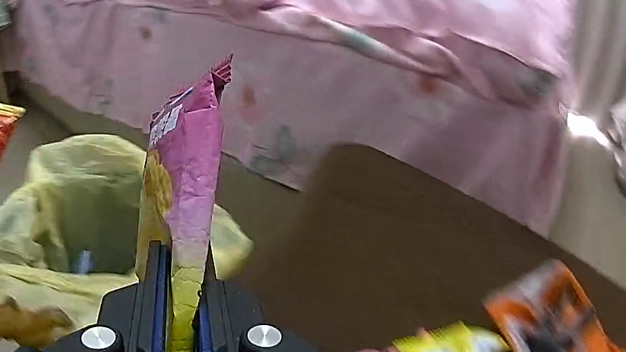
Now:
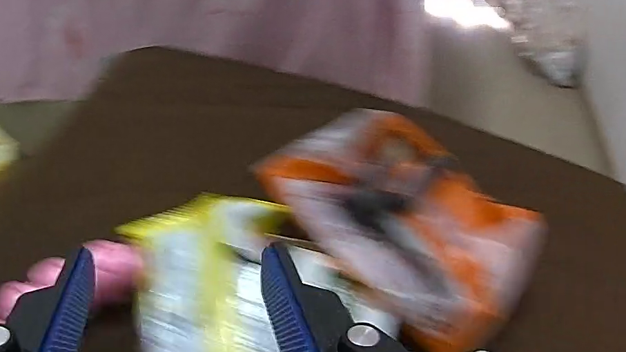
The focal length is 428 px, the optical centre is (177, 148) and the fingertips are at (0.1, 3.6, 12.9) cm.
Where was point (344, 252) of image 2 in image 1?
out of view
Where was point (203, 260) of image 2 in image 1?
out of view
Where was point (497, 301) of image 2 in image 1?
out of view
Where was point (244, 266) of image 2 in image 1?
out of view
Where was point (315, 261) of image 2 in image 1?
out of view
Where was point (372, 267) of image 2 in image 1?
out of view
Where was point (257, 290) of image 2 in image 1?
out of view
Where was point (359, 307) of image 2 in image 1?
out of view
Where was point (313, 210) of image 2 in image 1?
[518, 343]
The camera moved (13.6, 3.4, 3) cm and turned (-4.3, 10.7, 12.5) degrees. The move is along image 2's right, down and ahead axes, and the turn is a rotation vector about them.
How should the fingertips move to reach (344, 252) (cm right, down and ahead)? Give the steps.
Match in image 1: out of view, so can't triangulate
Depth ≈ 18.1 cm
Right of the camera ≈ 7.6 cm
Down from the camera ≈ 4.7 cm
Offset = (right, down, depth) - fingertips = (7.6, 4.7, 18.1) - (0.1, 3.6, 12.9) = (7.5, 1.1, 5.2) cm
Between the fingers? no
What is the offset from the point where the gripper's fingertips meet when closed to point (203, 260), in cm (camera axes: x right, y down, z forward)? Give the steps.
Match in image 1: out of view, so can't triangulate
Depth ≈ 18.2 cm
Right of the camera = (x - centre x) · depth / focal length = (203 - 177) · 18.2 / 428 = 1.1 cm
Down from the camera = (y - centre y) · depth / focal length = (260 - 148) · 18.2 / 428 = 4.8 cm
Offset = (right, down, depth) - fingertips = (1.1, 4.8, 18.2) - (0.1, 3.6, 12.9) = (1.0, 1.2, 5.3) cm
Between the fingers? no
